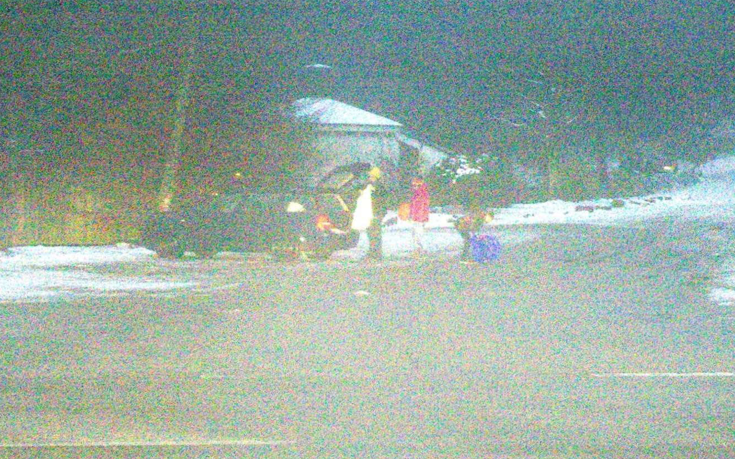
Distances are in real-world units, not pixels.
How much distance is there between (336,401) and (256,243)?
2407cm

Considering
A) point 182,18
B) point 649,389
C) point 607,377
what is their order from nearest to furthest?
point 649,389, point 607,377, point 182,18

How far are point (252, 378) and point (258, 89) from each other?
28.5m

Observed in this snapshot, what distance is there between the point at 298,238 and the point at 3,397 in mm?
23241

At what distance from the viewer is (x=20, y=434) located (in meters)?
11.1

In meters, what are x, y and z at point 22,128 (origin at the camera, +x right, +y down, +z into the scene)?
(-6.85, -2.00, 37.86)

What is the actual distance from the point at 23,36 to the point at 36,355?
21.1 meters

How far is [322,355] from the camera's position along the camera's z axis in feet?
54.3

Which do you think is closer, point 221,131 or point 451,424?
point 451,424

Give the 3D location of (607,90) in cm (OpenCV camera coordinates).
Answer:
(868, -499, 6848)

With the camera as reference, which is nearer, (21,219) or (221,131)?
(21,219)

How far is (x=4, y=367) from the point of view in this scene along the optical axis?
1537 centimetres

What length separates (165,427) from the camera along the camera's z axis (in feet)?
37.3

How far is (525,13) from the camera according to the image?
2644 inches

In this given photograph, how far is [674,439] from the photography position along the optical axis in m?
11.0

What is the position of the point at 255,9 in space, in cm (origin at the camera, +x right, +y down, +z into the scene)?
(-245, -478, 4149)

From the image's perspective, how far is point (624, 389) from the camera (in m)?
13.7

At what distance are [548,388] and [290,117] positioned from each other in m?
28.9

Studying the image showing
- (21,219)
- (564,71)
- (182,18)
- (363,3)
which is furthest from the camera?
(564,71)

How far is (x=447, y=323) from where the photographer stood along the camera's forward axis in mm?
20613

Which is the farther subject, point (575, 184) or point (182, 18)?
point (575, 184)

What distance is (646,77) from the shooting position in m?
66.7

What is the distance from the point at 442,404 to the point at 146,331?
285 inches
